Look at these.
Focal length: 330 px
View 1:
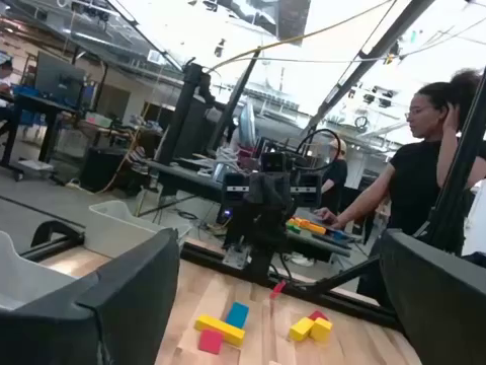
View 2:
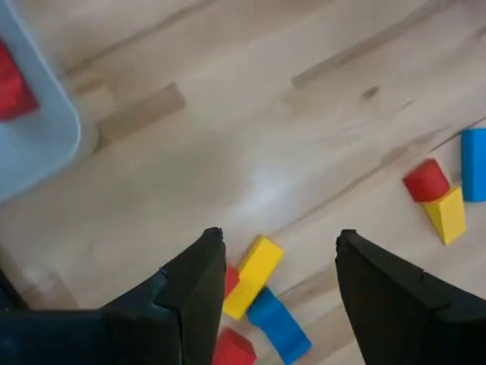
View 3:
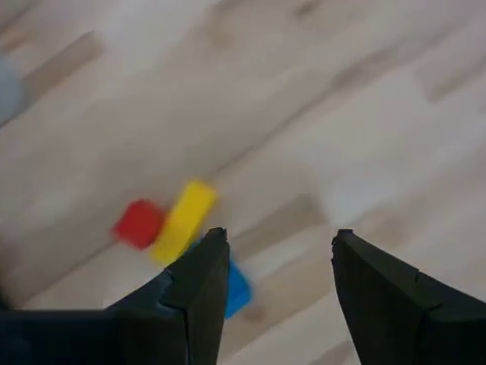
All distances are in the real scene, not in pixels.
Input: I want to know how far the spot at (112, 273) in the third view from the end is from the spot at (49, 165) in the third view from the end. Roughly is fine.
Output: about 16 feet
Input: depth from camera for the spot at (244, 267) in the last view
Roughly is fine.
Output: about 1 foot
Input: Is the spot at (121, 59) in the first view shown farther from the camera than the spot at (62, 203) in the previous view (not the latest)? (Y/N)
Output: Y
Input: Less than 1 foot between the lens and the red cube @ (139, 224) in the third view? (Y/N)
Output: Y
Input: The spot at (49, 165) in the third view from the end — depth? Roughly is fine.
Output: about 14 feet
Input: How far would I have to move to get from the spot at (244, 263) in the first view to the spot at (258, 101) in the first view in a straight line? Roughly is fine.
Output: about 12 feet
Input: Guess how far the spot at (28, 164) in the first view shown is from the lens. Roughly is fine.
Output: about 13 feet
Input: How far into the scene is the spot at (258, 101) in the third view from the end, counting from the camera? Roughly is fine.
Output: about 14 feet
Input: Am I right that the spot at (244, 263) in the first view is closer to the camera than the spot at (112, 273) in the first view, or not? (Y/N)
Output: N
